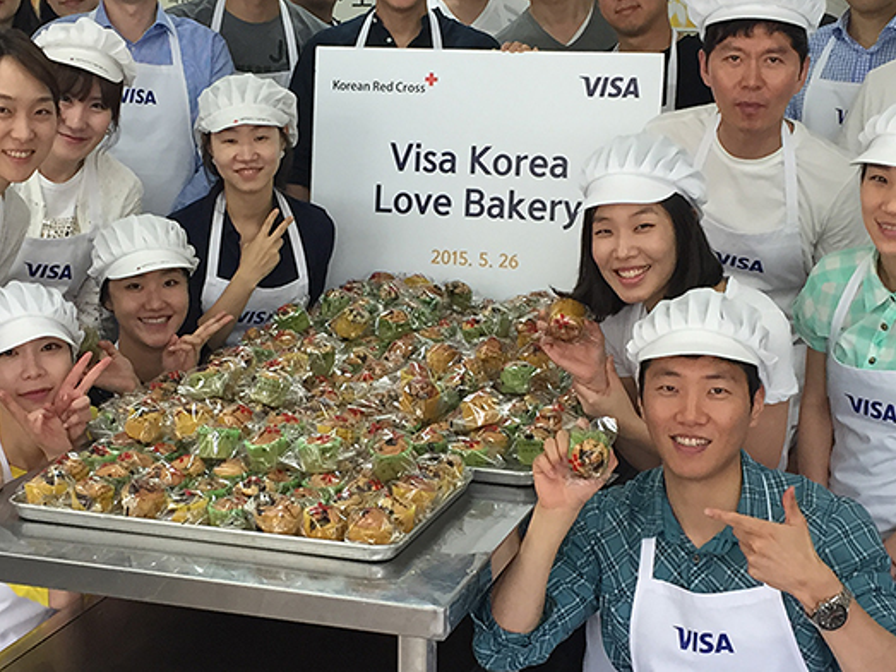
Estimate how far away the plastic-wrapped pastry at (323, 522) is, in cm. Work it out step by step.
Endpoints: (301, 522), (345, 522)
Physical size ≈ 6.1 cm
Apparent size = 345 - 301 = 44 px
Focal length ≈ 1200 px
Depth = focal length · physical size / apparent size = 1200 · 6.1 / 44 = 166.4 cm
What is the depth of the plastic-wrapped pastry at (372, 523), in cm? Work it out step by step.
Endpoints: (346, 532), (398, 532)
Physical size ≈ 7.2 cm
Apparent size = 398 - 346 = 52 px
Depth = focal length · physical size / apparent size = 1200 · 7.2 / 52 = 166.2 cm
